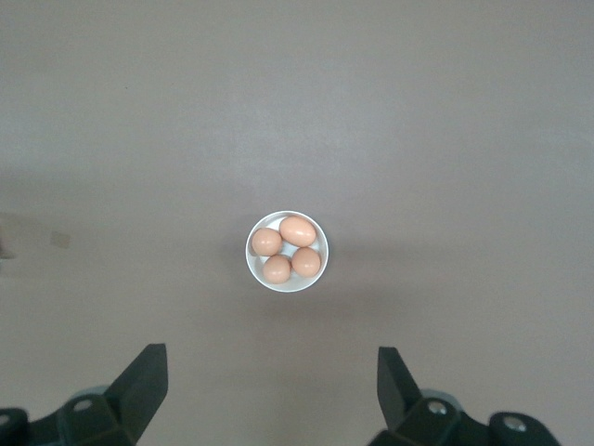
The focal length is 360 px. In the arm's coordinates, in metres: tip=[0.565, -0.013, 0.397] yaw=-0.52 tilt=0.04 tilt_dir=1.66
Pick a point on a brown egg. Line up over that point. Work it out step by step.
Brown egg: at (298, 231)
Where the gripper would land: (295, 245)
Error right in the picture ≈ 0.004 m
Error up in the picture ≈ 0.021 m
Picture right, in the arm's axes = (cos(yaw), sin(yaw)) = (cos(-0.52), sin(-0.52)) = (0.868, -0.497)
Picture up, in the arm's axes = (-sin(yaw), cos(yaw)) = (0.497, 0.868)
Move = error right × picture right + error up × picture up = 0.004 × (0.868, -0.497) + 0.021 × (0.497, 0.868) = (0.014, 0.016) m
New position = tip + move = (0.565, -0.013) + (0.014, 0.016) = (0.579, 0.003) m
Length of the move = √(0.014² + 0.016²) = 0.021 m
Lined up to begin with (within 0.02 m)? 0.021 ≥ 0.02, so no
